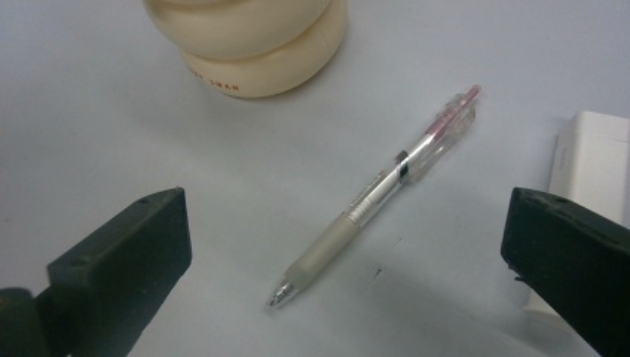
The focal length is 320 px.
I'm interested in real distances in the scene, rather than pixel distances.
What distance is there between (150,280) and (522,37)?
21.0 centimetres

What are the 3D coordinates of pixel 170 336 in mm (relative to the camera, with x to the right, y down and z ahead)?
(-68, 75, 152)

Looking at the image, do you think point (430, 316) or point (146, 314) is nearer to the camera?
point (146, 314)

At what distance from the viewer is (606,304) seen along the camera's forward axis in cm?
6.4

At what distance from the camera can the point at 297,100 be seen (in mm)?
188

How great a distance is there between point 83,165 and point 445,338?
0.22 m

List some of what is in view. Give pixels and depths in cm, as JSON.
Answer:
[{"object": "small white box", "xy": [587, 156], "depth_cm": 12.8}, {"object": "cup", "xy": [254, 45], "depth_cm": 14.7}, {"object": "pen", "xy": [379, 195], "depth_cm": 15.4}]

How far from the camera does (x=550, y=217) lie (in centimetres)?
7.5

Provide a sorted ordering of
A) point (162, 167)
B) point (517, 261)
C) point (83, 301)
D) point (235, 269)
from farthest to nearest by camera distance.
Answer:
point (162, 167)
point (235, 269)
point (517, 261)
point (83, 301)

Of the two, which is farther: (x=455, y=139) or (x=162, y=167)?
(x=162, y=167)

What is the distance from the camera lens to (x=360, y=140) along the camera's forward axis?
171 millimetres

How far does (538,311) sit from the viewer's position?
99mm

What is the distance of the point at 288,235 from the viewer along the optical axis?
0.524ft

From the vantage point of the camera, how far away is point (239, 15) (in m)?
0.14

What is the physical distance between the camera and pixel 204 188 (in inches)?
7.01

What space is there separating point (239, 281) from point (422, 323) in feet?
0.28

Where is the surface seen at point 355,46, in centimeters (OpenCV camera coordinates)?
(2.6, -8.0, 19.4)

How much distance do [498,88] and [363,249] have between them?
0.11 meters
